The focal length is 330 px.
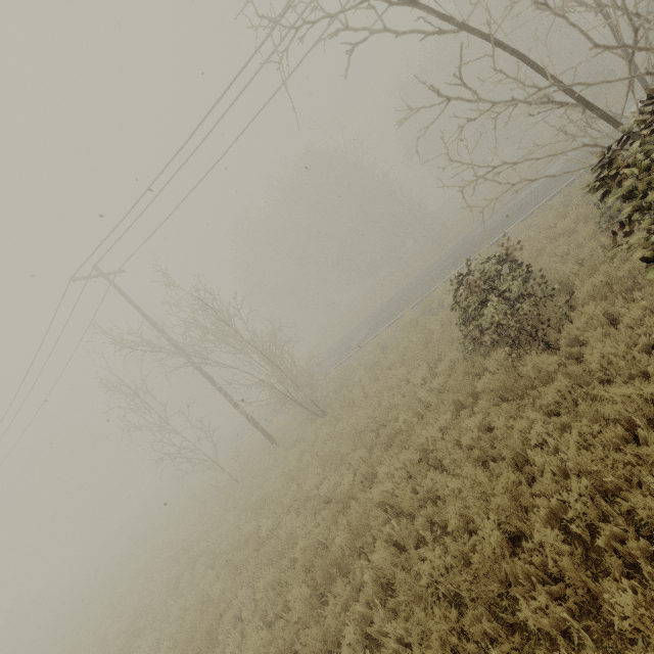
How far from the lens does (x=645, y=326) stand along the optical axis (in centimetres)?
576

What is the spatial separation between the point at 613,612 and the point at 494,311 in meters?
4.96

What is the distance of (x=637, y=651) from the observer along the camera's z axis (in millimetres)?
3123

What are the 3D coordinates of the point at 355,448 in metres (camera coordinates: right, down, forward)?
(0.85, 3.67, 9.92)

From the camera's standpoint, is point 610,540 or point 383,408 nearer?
point 610,540

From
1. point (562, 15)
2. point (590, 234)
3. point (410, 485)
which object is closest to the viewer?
point (562, 15)

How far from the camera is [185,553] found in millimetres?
13492

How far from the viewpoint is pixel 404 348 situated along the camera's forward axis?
42.9ft

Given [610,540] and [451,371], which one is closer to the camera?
[610,540]

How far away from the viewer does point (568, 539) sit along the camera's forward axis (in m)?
3.99

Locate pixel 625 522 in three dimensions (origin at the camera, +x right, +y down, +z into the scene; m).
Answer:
(3.67, 2.40, 4.02)

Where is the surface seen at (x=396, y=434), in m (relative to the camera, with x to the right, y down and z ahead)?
(1.97, 3.03, 9.18)

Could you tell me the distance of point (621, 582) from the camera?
11.7ft

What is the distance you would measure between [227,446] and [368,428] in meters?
20.3

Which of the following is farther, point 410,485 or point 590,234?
point 590,234

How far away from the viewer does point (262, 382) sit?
48.1 ft

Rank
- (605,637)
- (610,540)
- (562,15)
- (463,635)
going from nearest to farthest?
(605,637)
(610,540)
(463,635)
(562,15)

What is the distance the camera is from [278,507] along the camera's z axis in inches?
405

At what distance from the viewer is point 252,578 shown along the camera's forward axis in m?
8.94

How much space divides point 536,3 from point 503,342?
669 centimetres
